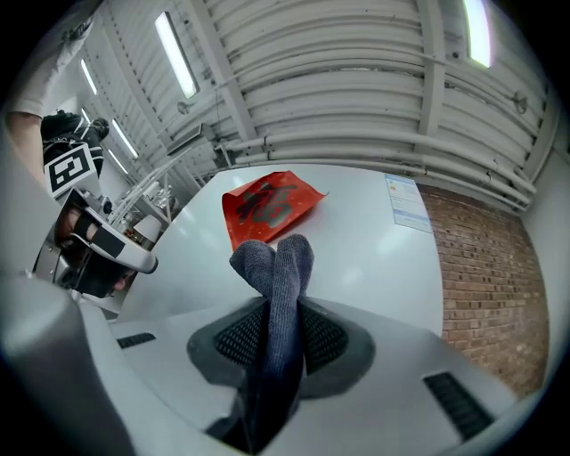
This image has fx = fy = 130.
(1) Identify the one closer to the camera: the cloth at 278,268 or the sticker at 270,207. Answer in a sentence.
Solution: Comparing the cloth at 278,268 and the sticker at 270,207, the smaller distance from the camera belongs to the cloth.
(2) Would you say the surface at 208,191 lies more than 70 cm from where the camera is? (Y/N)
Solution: N.
